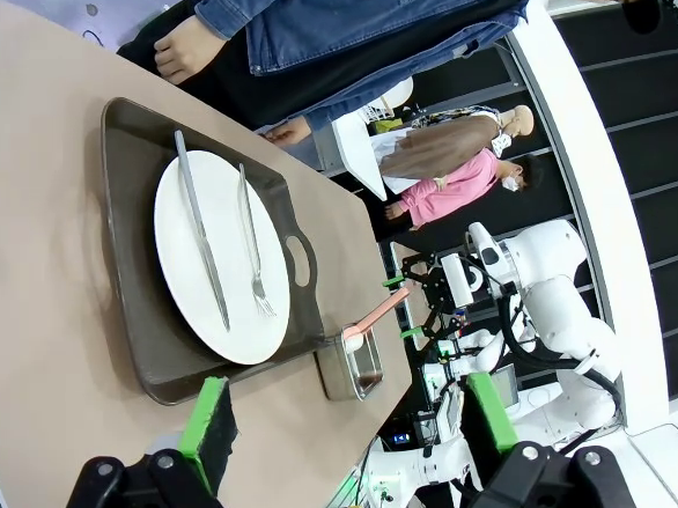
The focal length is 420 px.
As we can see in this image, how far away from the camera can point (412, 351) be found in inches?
81.81

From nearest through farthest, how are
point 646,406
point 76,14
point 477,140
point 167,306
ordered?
point 167,306, point 76,14, point 477,140, point 646,406

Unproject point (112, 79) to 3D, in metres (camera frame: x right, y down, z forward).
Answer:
(-0.241, -0.189, 0.379)

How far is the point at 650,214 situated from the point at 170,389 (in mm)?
4940

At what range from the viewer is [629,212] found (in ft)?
12.553

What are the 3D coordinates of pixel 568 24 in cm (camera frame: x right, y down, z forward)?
(280.3, -284.5, 409.3)

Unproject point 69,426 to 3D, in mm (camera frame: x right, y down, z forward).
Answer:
(-193, 121, 240)

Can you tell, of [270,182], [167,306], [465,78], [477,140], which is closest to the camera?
[167,306]

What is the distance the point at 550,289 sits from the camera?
2.015 ft

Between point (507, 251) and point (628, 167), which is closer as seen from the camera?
point (507, 251)

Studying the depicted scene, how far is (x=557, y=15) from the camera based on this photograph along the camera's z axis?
4.153 m

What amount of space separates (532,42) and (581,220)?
2224 mm

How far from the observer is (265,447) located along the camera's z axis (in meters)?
0.455

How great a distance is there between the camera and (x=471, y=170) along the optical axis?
2140mm

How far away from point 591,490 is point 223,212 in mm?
485

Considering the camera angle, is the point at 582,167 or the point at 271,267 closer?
the point at 271,267

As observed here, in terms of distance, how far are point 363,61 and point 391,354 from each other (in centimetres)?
74.9

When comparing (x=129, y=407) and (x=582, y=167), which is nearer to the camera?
(x=129, y=407)

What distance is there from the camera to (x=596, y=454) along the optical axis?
87 mm

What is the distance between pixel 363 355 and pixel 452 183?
157.0 centimetres

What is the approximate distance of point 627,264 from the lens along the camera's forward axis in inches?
150.30

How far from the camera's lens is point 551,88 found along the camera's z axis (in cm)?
420.6

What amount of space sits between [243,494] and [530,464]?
38.9cm
